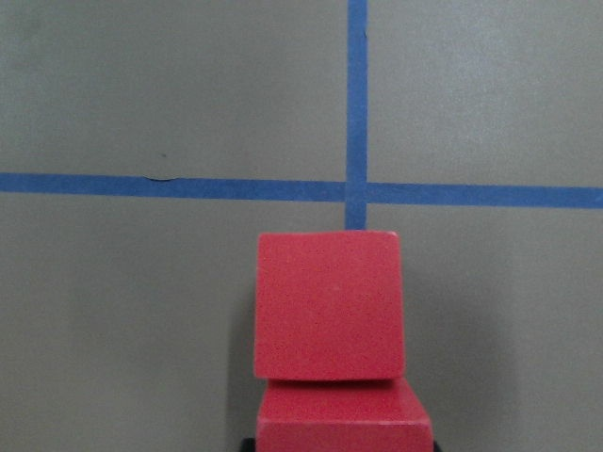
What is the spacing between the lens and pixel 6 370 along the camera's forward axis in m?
0.204

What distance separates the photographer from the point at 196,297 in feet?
0.667

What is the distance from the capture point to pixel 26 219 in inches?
8.54

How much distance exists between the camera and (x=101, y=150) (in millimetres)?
220

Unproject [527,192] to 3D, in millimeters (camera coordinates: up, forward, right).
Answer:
(15, 199, 103)

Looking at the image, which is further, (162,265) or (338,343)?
(162,265)

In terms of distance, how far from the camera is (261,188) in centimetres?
21.0

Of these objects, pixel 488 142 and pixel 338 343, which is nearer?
pixel 338 343

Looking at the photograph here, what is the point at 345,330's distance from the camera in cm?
14.6

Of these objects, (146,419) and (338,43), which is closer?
(146,419)

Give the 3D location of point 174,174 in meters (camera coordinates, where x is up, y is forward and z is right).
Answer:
(0.025, 0.215, -0.063)

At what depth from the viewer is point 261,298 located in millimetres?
150

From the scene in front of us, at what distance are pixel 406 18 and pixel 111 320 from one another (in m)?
0.207

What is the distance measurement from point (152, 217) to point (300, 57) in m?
0.109

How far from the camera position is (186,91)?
22.2 cm

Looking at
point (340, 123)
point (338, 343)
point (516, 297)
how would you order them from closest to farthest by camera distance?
point (338, 343), point (516, 297), point (340, 123)

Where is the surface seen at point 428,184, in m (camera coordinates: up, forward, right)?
(0.019, 0.204, 0.059)

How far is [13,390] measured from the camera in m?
0.202

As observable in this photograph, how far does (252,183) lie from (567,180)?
146 mm

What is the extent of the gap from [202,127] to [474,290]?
151mm

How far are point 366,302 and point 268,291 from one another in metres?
0.034

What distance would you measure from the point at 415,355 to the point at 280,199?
9.4 centimetres

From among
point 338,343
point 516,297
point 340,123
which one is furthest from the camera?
point 340,123
